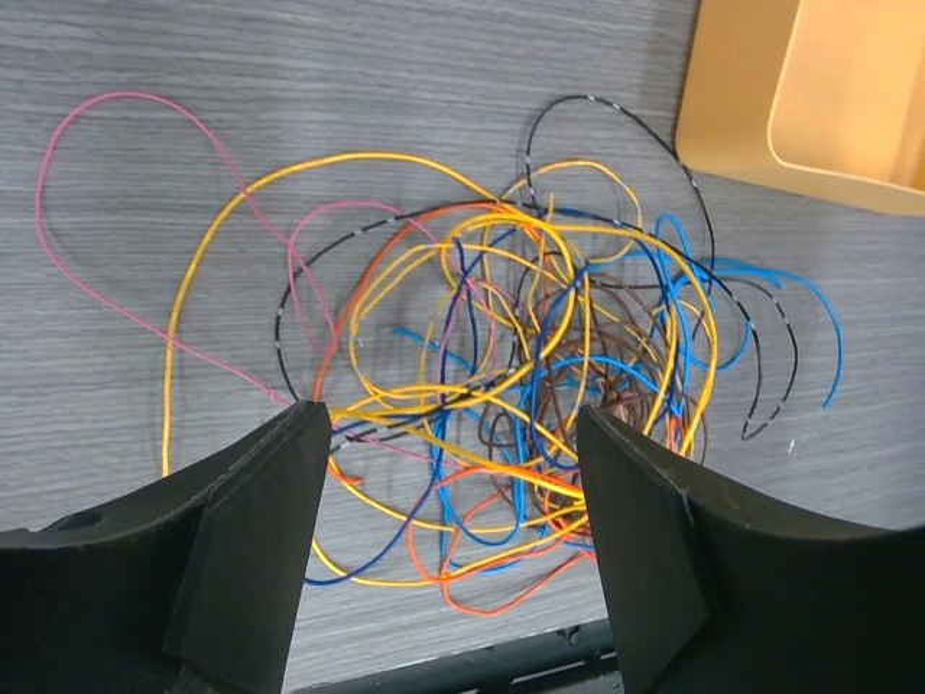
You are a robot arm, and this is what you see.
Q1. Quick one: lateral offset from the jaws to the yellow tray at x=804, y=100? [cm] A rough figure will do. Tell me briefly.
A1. From here, 19 cm right.

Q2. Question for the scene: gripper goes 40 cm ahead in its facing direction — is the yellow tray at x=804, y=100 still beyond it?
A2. No

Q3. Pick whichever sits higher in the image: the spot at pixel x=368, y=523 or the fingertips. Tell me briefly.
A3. In the image, the fingertips appear higher than the spot at pixel x=368, y=523.

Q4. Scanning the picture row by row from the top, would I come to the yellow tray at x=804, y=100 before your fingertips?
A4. Yes.

